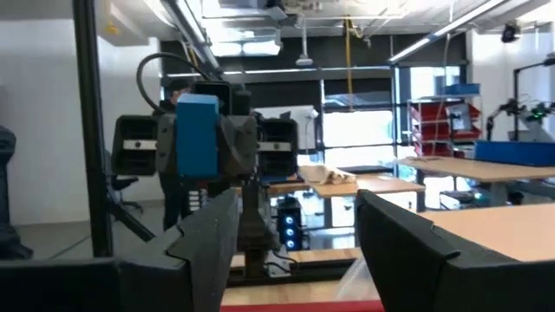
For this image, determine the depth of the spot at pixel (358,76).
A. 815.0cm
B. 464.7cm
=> B.
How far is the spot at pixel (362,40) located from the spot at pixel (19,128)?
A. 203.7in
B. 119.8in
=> A.
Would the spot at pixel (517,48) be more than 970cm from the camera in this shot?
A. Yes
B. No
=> B.
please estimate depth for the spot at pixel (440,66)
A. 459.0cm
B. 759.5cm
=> A.
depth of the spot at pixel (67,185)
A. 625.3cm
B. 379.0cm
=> B.
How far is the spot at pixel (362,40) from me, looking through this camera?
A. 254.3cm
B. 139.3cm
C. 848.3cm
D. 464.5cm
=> D.
